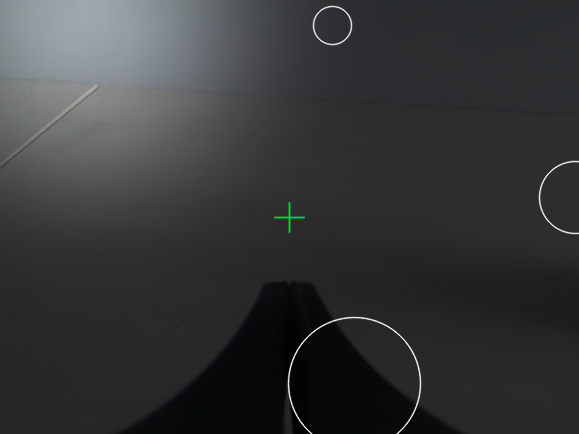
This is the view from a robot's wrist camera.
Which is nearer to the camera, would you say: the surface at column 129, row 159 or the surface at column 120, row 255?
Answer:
surface at column 120, row 255
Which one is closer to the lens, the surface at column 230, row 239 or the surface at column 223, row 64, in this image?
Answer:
surface at column 230, row 239
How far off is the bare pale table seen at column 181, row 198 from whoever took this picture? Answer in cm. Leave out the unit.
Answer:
45.7
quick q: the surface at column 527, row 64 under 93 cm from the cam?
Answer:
yes
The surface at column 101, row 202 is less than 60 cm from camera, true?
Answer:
yes
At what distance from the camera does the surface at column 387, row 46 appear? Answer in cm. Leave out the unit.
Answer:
61.4
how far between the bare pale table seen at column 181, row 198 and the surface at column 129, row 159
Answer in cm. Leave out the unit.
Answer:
10.6
